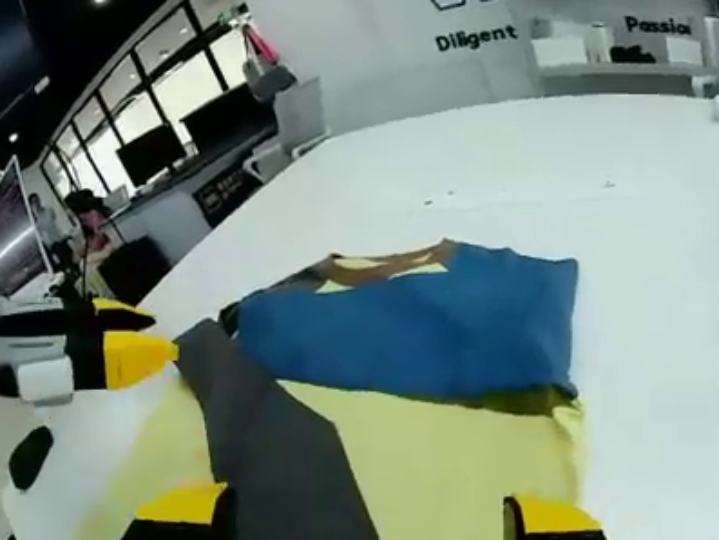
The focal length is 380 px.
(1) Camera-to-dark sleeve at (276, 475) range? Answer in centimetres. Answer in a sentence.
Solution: The depth at the dark sleeve at (276, 475) is 21.3 cm.
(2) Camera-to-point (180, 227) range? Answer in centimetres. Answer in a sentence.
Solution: The depth at point (180, 227) is 216.7 cm.
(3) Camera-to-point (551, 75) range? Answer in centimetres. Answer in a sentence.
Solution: The depth at point (551, 75) is 154.3 cm.
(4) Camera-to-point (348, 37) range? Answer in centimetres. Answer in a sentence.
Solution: The depth at point (348, 37) is 224.5 cm.
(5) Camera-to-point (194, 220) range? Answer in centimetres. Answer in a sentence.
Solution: The depth at point (194, 220) is 210.2 cm.
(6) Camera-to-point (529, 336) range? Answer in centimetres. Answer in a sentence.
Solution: The depth at point (529, 336) is 22.3 cm.
